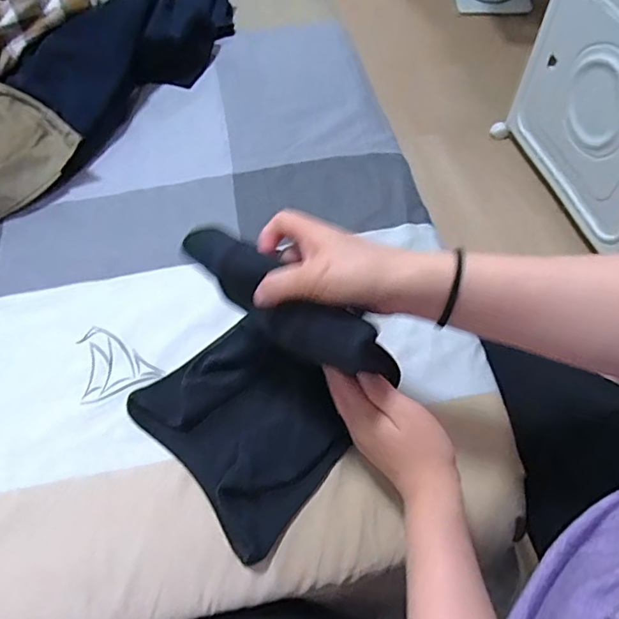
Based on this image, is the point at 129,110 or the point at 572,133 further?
the point at 572,133

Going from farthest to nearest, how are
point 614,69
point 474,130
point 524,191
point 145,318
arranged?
point 474,130 → point 524,191 → point 614,69 → point 145,318

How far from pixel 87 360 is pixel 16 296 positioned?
13.4 centimetres

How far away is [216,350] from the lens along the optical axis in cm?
54.7

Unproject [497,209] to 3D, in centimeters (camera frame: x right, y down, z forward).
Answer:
(49.4, -26.2, 134.4)

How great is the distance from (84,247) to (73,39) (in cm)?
32.2

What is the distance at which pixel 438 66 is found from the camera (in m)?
1.82

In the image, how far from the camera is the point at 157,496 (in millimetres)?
499

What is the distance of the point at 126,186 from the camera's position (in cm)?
70.6

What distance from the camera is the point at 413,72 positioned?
183.3 centimetres

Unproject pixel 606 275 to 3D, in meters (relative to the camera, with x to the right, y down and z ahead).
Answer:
(0.202, -0.023, 0.348)

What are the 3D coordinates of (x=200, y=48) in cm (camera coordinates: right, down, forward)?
(-17.4, -41.7, 81.8)

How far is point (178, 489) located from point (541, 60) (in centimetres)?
136.9

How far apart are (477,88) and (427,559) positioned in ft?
5.89

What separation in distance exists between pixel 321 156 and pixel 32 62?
41.8cm

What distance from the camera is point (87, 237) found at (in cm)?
65.3

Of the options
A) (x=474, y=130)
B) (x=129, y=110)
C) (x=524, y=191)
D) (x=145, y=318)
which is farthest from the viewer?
(x=474, y=130)

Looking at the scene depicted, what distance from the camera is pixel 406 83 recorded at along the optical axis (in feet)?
6.04

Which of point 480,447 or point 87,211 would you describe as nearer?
point 480,447

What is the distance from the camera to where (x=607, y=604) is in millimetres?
359

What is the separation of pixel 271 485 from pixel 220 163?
45.0cm

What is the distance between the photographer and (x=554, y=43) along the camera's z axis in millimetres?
1264

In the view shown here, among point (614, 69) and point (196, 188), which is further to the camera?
point (614, 69)
